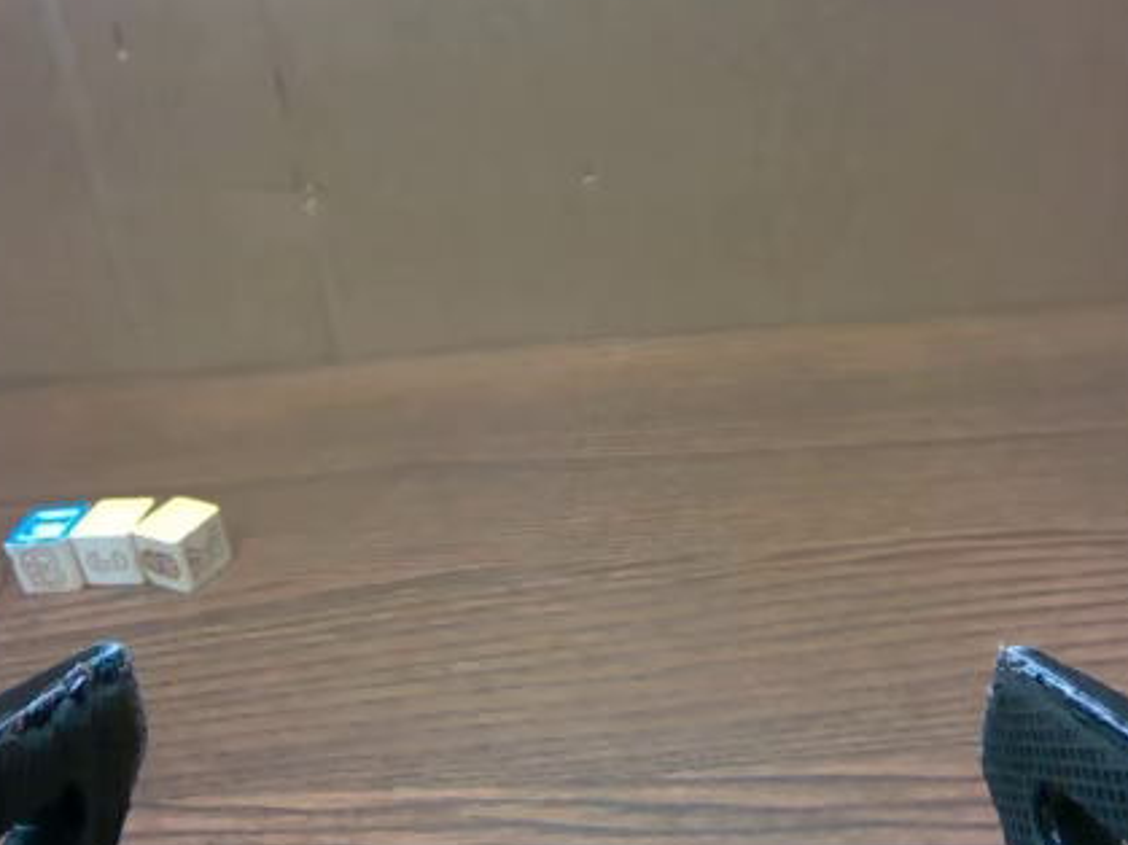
From the lens, the plain whitish cube at <179, 534> is about 41 cm away.
The breadth of the plain whitish cube at <179, 534> is about 4 cm.
